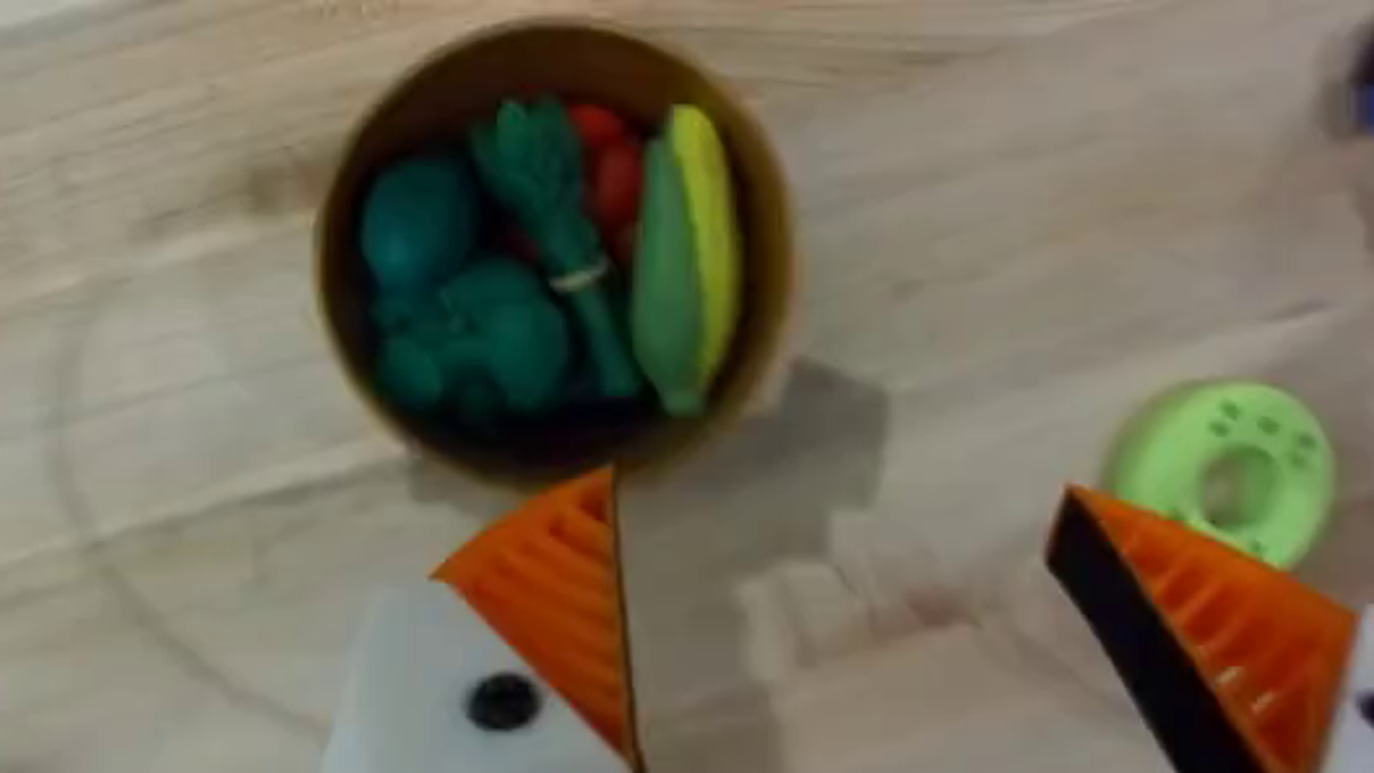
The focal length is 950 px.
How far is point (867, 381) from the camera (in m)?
0.39
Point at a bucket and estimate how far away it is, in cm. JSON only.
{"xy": [768, 193], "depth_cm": 29.5}
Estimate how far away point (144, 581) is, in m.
0.37
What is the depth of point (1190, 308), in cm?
40.2
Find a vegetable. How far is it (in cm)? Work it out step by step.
Pixel: (685, 251)
Edge pixels: (685, 105), (685, 417)
Size in pixels = 417 - 105 = 312 px
True size ≈ 9.6 cm
Distance from the camera = focal length · true size / size in pixels = 950 · 9.6 / 312 = 29.2 cm
